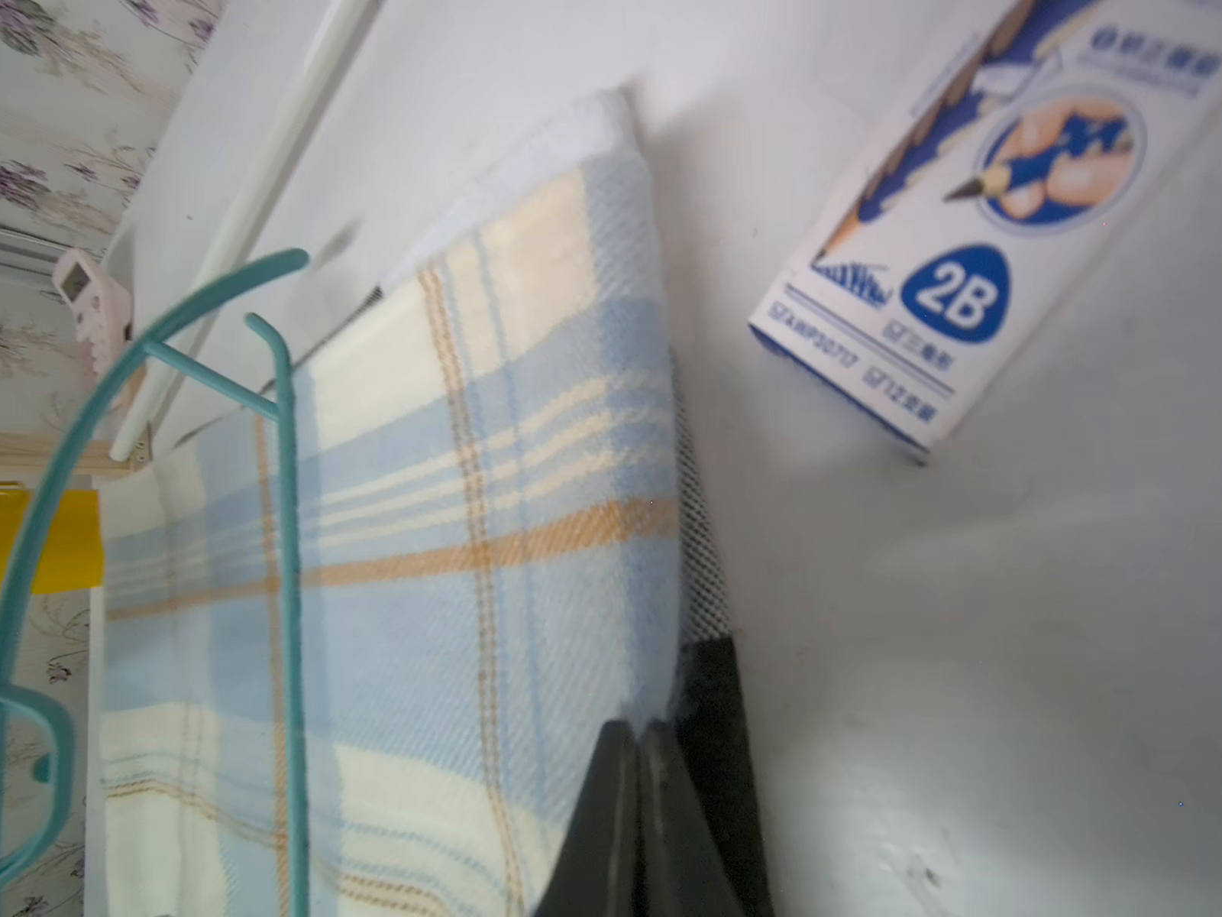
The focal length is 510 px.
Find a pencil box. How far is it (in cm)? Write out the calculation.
Position in the image: (1000, 238)
Edge pixels: (933, 88), (1109, 236)
Apparent span = √((1109 - 933)² + (236 - 88)²) = 230 px
True span ≈ 4.2 cm
Depth = focal length · true span / apparent span = 510 · 4.2 / 230 = 9.3 cm
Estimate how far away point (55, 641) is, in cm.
58.4
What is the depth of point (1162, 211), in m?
0.09
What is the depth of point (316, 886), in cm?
18.4
